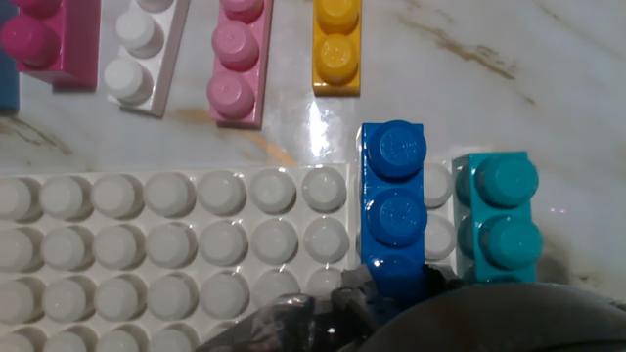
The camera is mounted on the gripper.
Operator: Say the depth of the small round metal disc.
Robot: Not visible
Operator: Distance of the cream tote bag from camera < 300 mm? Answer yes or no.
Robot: Cream tote bag not found
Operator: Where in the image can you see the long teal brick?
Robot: <497, 215>
